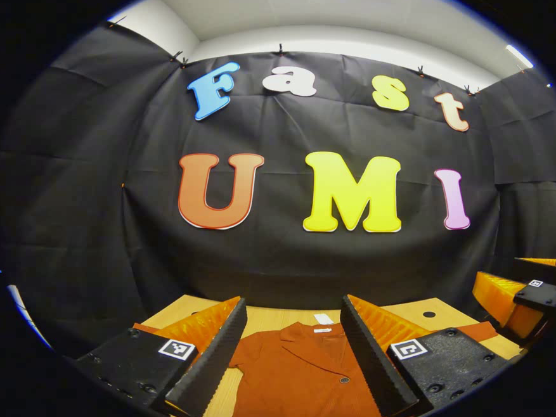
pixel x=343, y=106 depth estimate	70 centimetres
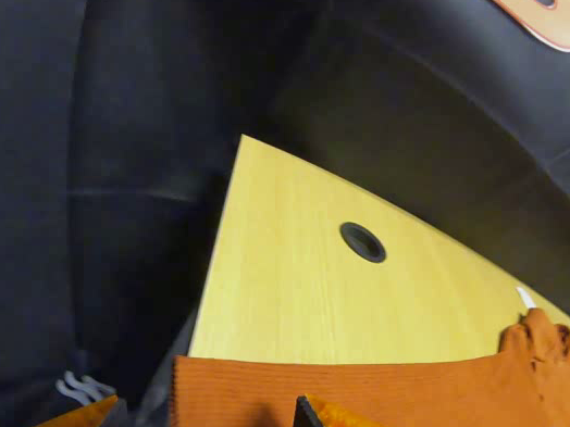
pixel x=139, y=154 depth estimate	36 centimetres
